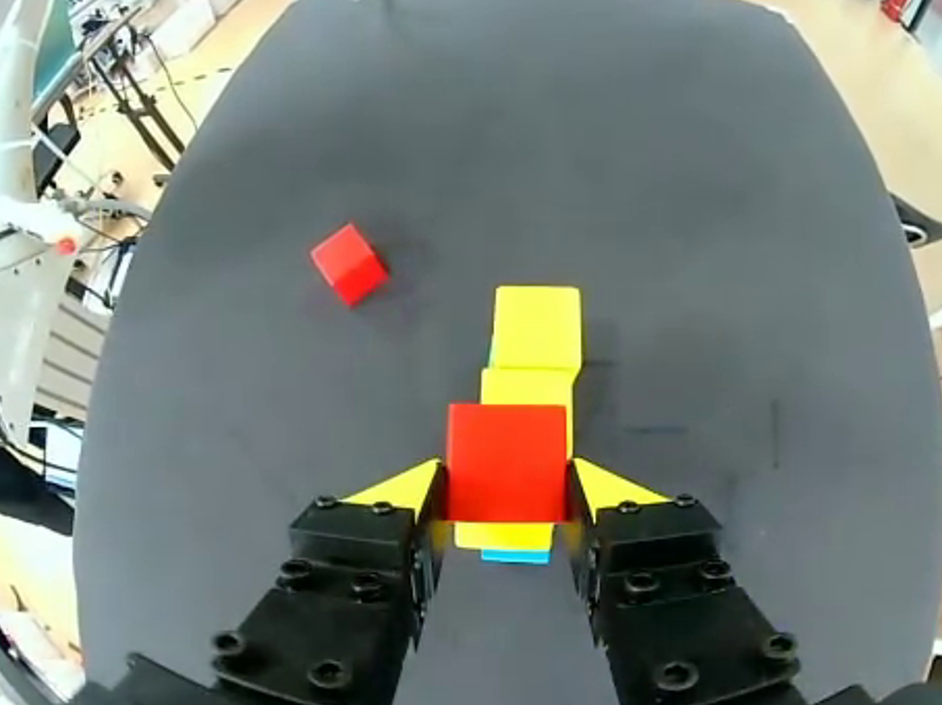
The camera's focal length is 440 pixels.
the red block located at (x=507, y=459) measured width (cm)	3.2
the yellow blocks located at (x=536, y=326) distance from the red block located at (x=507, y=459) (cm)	6.8
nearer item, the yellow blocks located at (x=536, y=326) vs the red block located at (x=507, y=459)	red block
